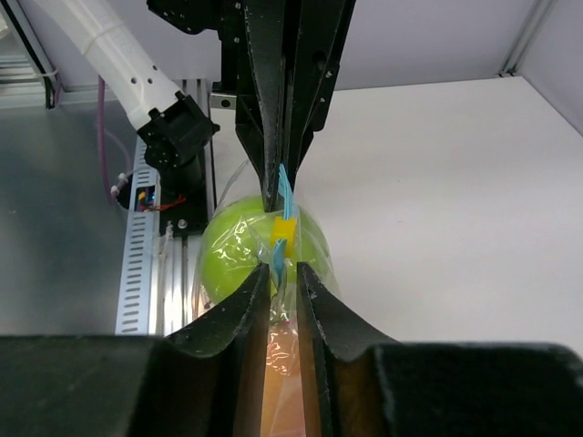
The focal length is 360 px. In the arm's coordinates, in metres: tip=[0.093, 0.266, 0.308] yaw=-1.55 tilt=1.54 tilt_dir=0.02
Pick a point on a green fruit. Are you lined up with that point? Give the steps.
Green fruit: pixel (240, 231)
Where the gripper would land, going straight down: (272, 410)
Error right in the picture ≈ -0.022 m
Error up in the picture ≈ 0.033 m
Picture right, in the arm's axes = (cos(yaw), sin(yaw)) = (cos(-1.55), sin(-1.55)) = (0.021, -1.000)
Picture up, in the arm's axes = (-sin(yaw), cos(yaw)) = (1.000, 0.021)
Move = error right × picture right + error up × picture up = -0.022 × (0.021, -1.000) + 0.033 × (1.000, 0.021) = (0.033, 0.023) m
New position = tip + move = (0.093, 0.266) + (0.033, 0.023) = (0.126, 0.289) m
Distance to move = √(0.033² + 0.023²) = 0.040 m
Lined up (within 0.02 m)? 0.040 ≥ 0.02, so no
